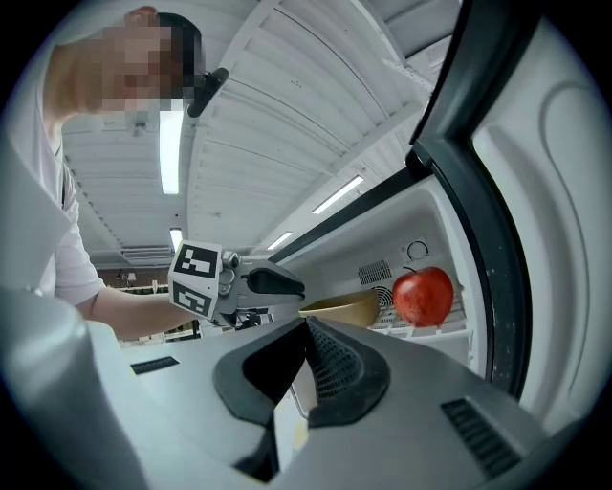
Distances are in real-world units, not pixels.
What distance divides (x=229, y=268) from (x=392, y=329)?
0.255 metres

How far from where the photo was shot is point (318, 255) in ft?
0.917

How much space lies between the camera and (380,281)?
33.9 centimetres

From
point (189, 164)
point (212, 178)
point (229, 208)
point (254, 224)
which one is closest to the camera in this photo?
point (189, 164)

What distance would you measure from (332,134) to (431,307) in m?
2.209

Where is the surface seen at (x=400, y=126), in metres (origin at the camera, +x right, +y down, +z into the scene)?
(1.281, -1.615, 1.447)

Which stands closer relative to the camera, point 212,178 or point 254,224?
point 212,178

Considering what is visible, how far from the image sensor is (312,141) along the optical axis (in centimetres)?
171.8

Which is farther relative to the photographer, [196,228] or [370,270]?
[196,228]

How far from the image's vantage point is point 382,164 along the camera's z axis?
245.9cm

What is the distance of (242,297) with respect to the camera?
193mm

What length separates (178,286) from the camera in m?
0.135

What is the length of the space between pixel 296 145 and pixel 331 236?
2038mm

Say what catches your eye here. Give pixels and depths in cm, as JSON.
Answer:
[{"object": "apple", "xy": [422, 294], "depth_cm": 12.9}, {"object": "container", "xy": [345, 309], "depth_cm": 22.5}]

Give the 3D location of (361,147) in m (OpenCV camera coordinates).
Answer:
(0.821, -1.439, 1.842)

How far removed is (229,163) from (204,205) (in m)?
1.011

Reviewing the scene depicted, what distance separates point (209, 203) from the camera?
7.236ft

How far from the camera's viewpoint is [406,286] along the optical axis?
14.6cm
